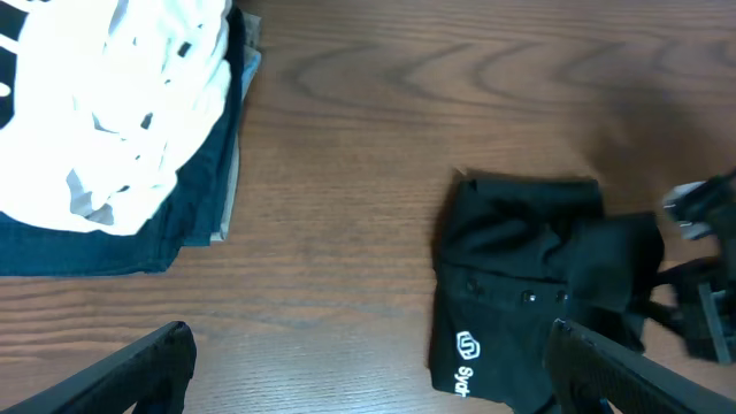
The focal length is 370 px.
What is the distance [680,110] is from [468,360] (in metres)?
0.406

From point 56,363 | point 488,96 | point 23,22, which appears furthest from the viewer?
point 488,96

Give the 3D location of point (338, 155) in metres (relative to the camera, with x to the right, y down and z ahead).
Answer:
(-0.033, -0.053, 0.386)

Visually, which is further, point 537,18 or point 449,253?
point 537,18

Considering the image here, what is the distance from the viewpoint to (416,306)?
37.3 cm

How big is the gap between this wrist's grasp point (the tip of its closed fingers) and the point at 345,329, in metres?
0.279

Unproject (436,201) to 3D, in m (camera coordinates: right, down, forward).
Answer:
(0.069, -0.006, 0.393)

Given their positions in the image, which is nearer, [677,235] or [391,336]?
[391,336]

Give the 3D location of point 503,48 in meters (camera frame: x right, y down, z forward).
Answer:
(0.154, -0.185, 0.434)

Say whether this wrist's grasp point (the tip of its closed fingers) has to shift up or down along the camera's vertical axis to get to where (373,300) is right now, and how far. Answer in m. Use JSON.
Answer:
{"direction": "down", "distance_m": 0.058}

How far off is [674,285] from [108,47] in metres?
0.441

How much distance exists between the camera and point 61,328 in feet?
1.069

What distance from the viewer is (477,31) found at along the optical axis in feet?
1.419

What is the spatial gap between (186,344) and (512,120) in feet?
1.346

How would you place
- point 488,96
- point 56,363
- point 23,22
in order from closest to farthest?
point 23,22, point 56,363, point 488,96

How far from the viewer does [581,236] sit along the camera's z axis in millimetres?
360

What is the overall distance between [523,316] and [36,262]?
414 millimetres

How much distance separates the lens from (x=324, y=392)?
349 mm

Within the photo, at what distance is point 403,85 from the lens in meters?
0.409

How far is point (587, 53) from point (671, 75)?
11.6 cm

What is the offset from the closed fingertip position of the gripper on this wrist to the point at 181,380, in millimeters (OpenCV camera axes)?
(-45, 8, -6)

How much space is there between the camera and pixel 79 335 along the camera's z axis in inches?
12.88

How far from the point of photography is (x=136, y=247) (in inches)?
11.33

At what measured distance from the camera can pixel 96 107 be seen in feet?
0.779

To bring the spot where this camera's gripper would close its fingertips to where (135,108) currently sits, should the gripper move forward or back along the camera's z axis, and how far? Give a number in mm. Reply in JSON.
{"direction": "forward", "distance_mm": 148}

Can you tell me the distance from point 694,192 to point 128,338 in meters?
0.493

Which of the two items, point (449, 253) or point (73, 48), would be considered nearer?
point (73, 48)
